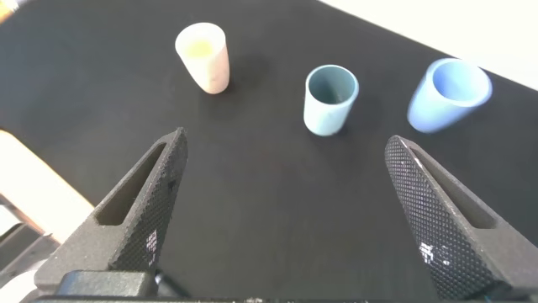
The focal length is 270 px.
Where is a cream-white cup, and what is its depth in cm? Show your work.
Position in the image: (200, 41)
Edges: (190, 25), (226, 86)
Size in the image = √((226 − 190)² + (86 − 25)²) = 71 px
Real size ≈ 11.3 cm
Distance from the camera = focal length × real size ÷ size in the image = 270 × 11.3 ÷ 71 = 43.0 cm
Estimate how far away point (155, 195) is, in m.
0.092
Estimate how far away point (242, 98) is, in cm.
50.0
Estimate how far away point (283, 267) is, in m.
0.383
